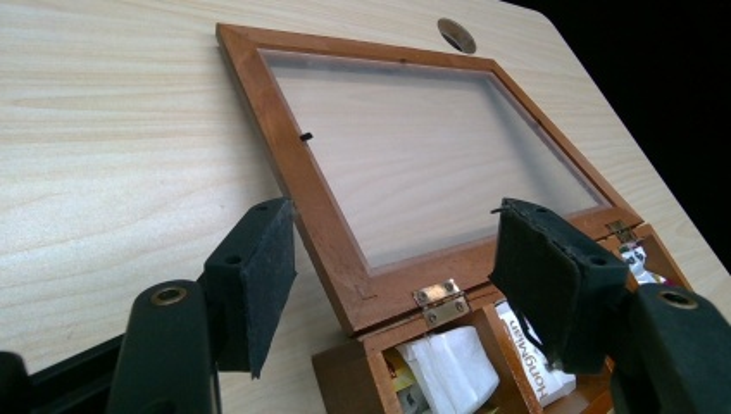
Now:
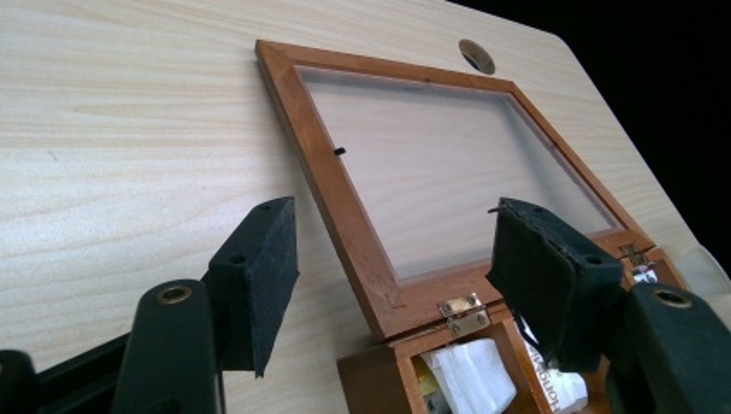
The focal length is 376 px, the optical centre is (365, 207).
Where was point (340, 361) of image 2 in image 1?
[314, 357]
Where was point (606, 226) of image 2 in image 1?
[592, 204]
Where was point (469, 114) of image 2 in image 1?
[449, 95]
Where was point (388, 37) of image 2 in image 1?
[362, 17]
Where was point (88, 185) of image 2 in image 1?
[31, 184]
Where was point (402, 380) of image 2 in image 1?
[373, 375]
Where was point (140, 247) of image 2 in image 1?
[92, 248]
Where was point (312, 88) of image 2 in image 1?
[278, 73]
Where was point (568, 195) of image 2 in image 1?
[554, 175]
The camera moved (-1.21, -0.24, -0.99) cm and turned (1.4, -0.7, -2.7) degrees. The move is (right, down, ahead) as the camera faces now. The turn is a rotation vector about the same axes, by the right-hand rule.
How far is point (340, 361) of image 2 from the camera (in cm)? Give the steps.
In image 1: (314, 357)
Lens distortion: small
With the camera's turn undone = (314, 357) rotated by (-1.4, 0.7, 2.7) degrees = (311, 365)
Shift in x = 311 - 340 = -29 px
Pixels from centre = 311 - 365 = -54 px
Depth = (focal length * move right - pixels from centre * move ahead) / shift = (376 * (-1.21) - (-54) * (-0.99)) / (-29) = (-454.96 - 53.46) / (-29) = -508.42 / (-29) = 17.5 cm
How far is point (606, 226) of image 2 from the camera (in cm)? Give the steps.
In image 1: (592, 204)
Lens distortion: small
With the camera's turn undone = (592, 204) rotated by (-1.4, 0.7, 2.7) degrees = (598, 224)
Shift in x = 598 - 606 = -8 px, too small to triangulate
Depth by eye ≈ 30.5 cm
